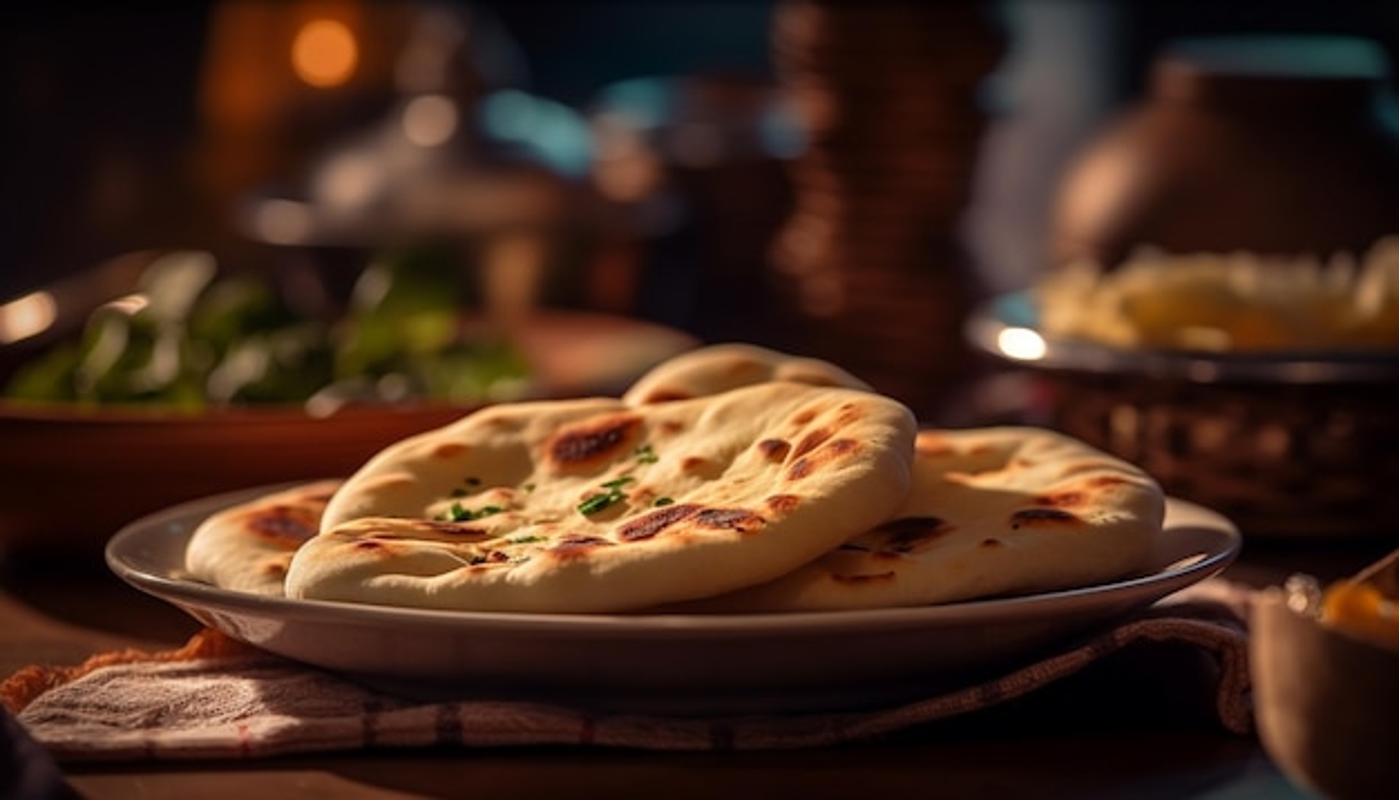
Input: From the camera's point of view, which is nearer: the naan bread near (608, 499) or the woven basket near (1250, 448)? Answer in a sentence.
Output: The naan bread is nearer.
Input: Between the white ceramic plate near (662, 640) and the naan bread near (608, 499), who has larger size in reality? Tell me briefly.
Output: In real life, the white ceramic plate.
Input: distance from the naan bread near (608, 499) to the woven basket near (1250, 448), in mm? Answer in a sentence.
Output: The distance is about 297 mm.
